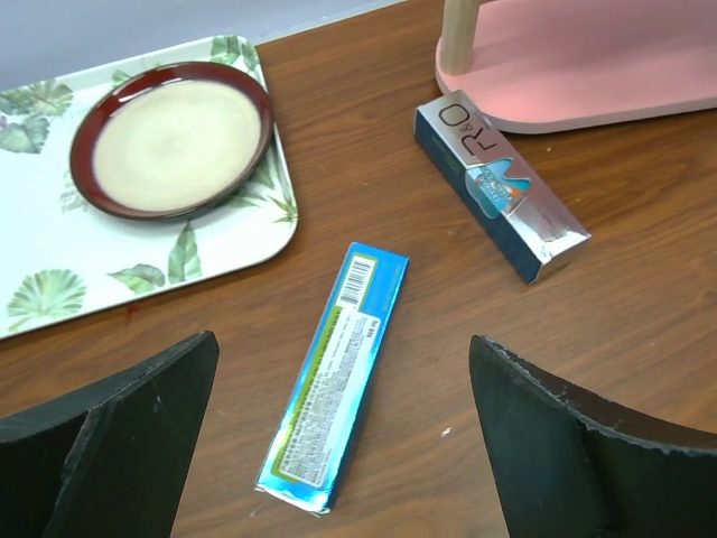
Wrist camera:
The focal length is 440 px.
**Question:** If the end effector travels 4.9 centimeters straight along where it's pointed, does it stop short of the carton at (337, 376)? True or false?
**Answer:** true

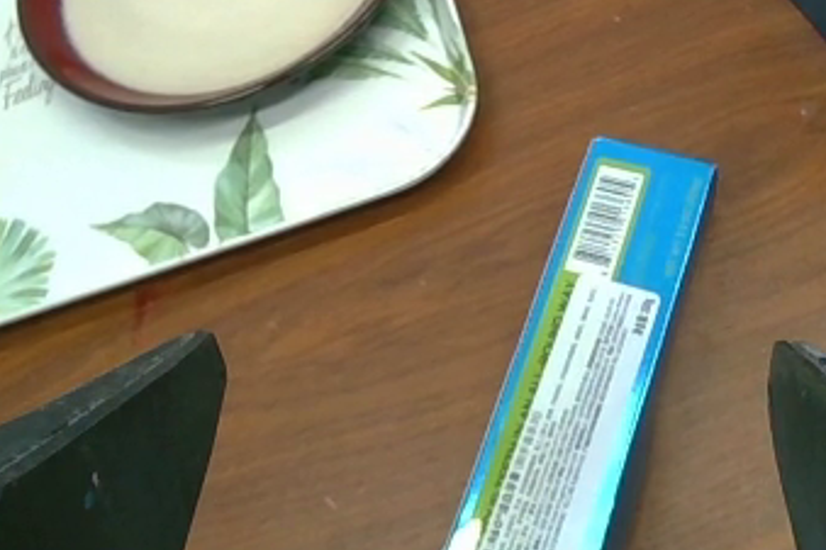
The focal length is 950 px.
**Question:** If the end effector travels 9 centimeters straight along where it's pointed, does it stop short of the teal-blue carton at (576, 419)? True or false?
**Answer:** false

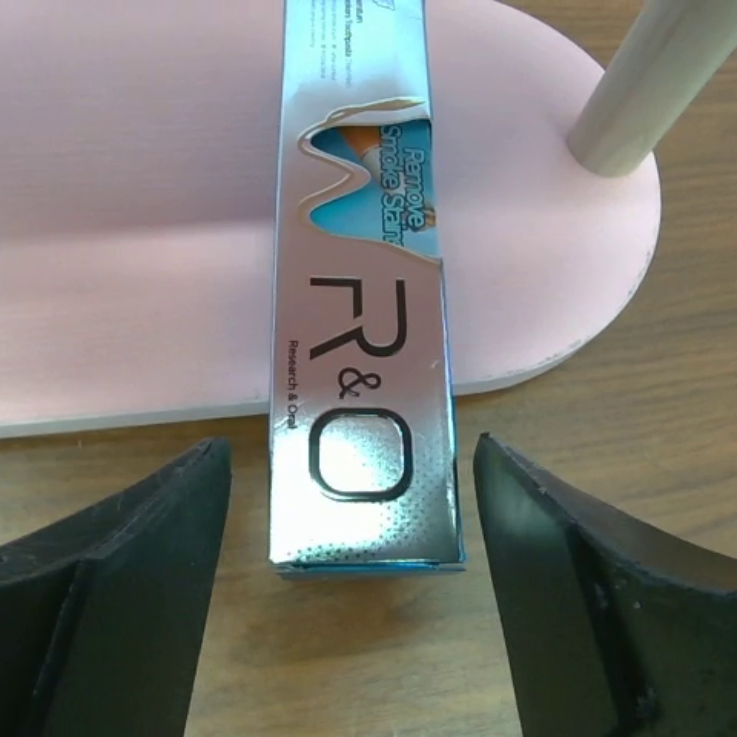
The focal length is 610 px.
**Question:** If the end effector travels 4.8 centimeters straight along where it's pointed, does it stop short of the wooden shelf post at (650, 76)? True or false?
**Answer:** true

